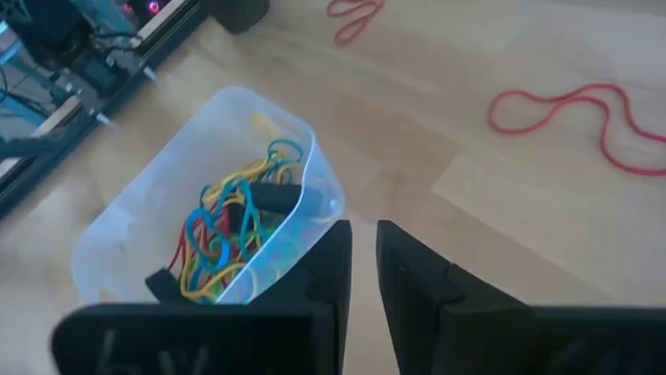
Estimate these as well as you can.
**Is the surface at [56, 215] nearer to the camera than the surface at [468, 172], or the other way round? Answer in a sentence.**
The surface at [468, 172] and the surface at [56, 215] differ in depth, and the closer of them is the surface at [468, 172].

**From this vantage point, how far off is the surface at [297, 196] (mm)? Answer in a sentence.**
Looking through the camera, the surface at [297, 196] is about 270 mm away.

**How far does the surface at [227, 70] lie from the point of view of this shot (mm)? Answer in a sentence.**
The surface at [227, 70] lies at roughly 483 mm from the camera.

